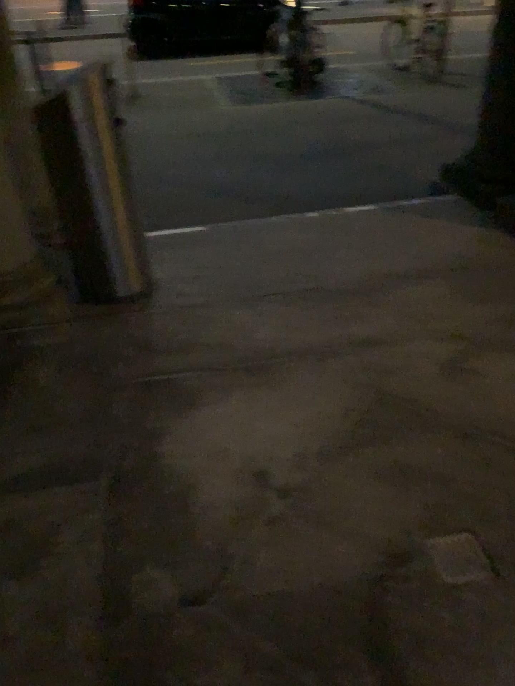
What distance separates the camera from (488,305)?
2.56 meters

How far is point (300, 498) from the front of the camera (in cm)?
174

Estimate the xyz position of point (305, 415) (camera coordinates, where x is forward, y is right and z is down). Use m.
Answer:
(2.05, 0.18, 0.29)

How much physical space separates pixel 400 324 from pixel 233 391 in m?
0.82

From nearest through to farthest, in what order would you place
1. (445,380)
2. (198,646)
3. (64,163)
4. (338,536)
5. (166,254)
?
(198,646) → (338,536) → (445,380) → (64,163) → (166,254)

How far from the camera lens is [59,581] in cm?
154

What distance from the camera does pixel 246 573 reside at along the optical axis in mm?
1535

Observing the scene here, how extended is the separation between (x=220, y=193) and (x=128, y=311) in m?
1.97

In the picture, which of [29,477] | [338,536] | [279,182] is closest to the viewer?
[338,536]

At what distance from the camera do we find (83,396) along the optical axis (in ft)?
7.17

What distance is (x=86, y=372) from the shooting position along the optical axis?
2309 mm

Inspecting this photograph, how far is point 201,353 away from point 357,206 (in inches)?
73.1

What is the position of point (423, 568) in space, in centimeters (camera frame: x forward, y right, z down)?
(153, 45, 63)

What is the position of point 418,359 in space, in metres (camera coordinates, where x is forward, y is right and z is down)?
(2.27, 0.65, 0.09)

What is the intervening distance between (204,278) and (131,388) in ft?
2.92

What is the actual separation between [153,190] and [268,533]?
11.4 feet

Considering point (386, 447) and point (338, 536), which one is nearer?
point (338, 536)

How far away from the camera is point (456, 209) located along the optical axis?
3465 mm

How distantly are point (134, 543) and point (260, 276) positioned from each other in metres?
1.61

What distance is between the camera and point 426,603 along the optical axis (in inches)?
57.1

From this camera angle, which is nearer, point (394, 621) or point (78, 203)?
point (394, 621)

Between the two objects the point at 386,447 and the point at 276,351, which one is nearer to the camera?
the point at 386,447

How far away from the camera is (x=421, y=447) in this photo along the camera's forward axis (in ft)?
6.19
